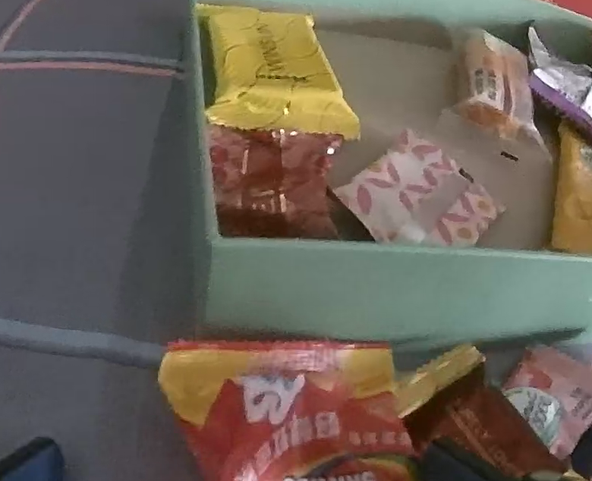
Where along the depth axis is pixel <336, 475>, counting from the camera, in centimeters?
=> approximately 13.0 cm
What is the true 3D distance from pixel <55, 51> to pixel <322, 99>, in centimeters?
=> approximately 15.7 cm
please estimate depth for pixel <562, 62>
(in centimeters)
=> approximately 34.3 cm
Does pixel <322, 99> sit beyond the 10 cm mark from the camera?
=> yes
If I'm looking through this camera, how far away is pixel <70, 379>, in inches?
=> approximately 6.5 in
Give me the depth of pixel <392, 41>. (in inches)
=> approximately 14.0 in
